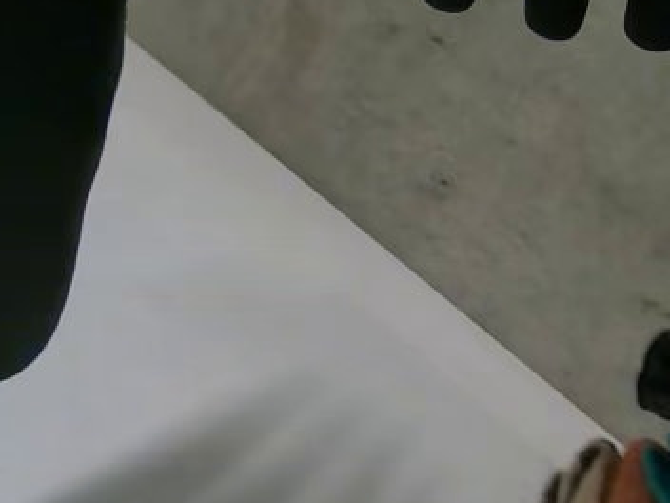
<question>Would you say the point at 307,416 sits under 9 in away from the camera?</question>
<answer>no</answer>
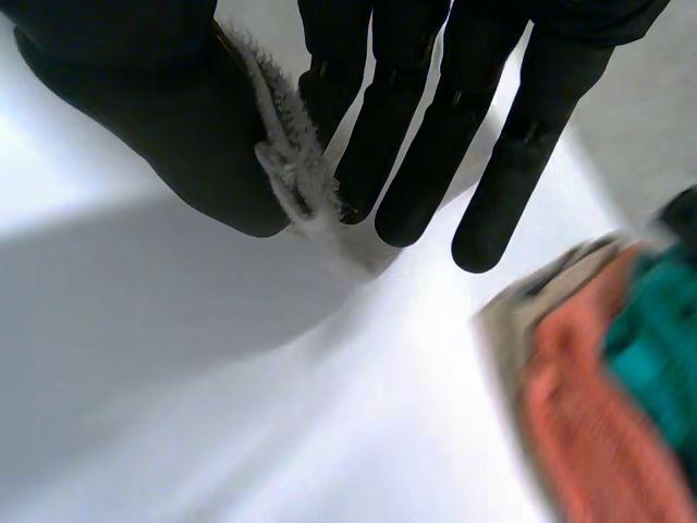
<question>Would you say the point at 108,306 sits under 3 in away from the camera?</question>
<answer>no</answer>
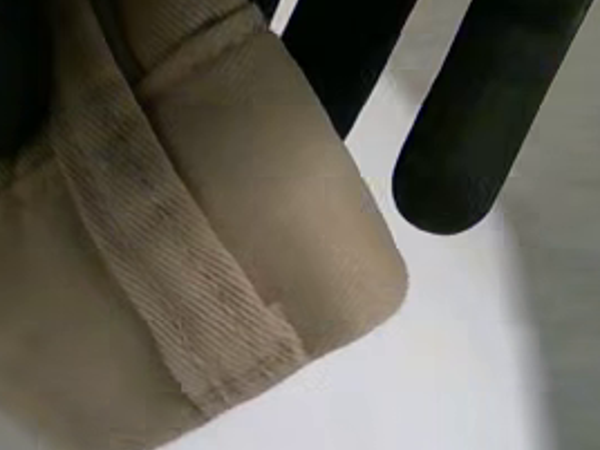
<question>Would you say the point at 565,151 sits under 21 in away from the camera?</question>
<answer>no</answer>
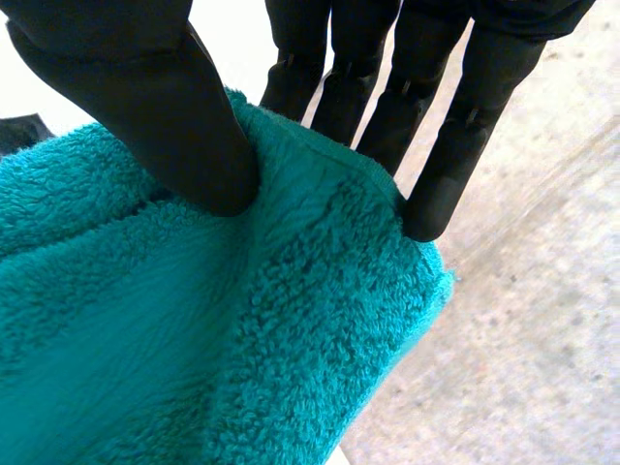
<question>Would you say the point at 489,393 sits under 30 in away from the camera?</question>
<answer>yes</answer>
